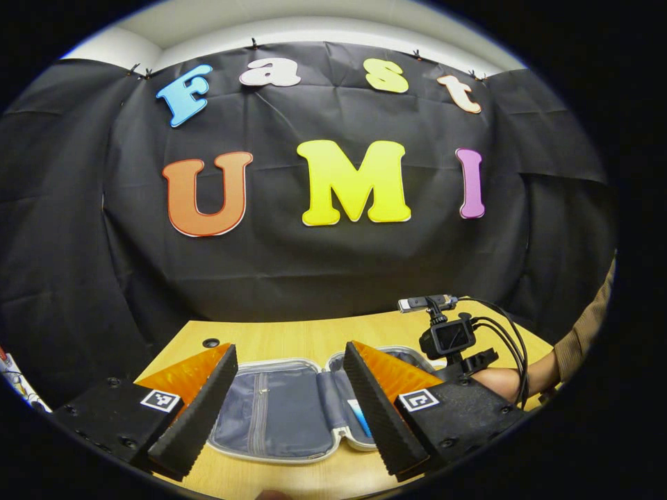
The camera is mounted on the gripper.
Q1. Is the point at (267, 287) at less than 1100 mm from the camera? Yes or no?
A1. yes

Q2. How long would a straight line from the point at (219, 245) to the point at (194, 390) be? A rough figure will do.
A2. 621 mm

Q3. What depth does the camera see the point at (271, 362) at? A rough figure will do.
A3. 375 mm

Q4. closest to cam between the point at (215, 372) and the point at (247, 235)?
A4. the point at (215, 372)

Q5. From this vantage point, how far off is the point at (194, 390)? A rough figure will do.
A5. 68 mm

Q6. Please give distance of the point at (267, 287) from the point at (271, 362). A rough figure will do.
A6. 320 mm

